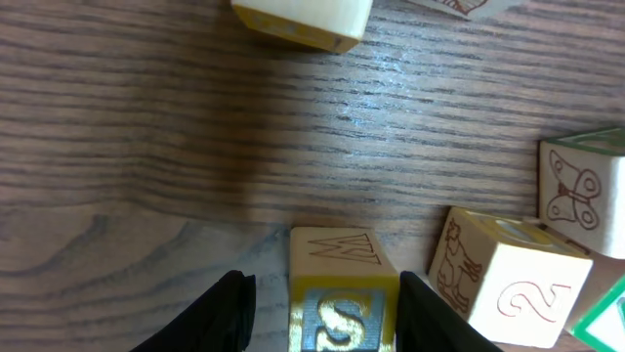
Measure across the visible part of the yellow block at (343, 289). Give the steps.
True size ≈ 2.9 cm
Endpoints: (289, 289), (398, 289)
Apparent size = 398 − 289 = 109 px
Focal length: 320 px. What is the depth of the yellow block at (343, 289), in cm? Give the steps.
Distance from the camera = focal length × true size ÷ apparent size = 320 × 2.9 ÷ 109 = 8.5 cm
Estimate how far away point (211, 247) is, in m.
0.12
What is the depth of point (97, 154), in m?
0.10
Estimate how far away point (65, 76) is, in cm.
9.8
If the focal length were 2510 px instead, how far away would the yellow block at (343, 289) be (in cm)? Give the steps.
Distance from the camera = focal length × true size ÷ apparent size = 2510 × 2.9 ÷ 109 = 66.8 cm
